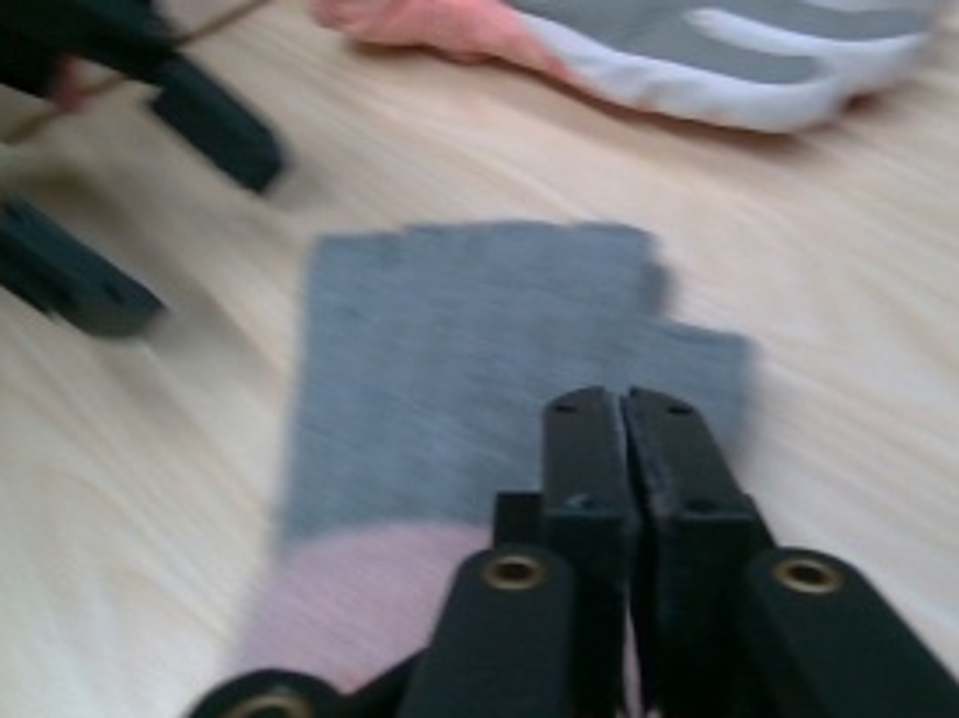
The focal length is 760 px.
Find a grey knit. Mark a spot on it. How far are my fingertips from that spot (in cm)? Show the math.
Where the fingertips would meet: at (598, 436), depth ≈ 11.2 cm
Grey knit: at (463, 376), depth ≈ 19.1 cm
Ahead = object depth - fingertip depth = 19.1 - 11.2 = 7.9 cm
Right of the fingertips ≈ -2.7 cm
Down from the fingertips ≈ -1.0 cm
Distance = sqrt(ahead^2 + right^2 + down^2) = sqrt(7.9^2 + (-2.7)^2 + (-1.0)^2) = 8.4 cm
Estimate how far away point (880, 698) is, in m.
0.054
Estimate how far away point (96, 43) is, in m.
0.206
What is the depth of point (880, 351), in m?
0.192
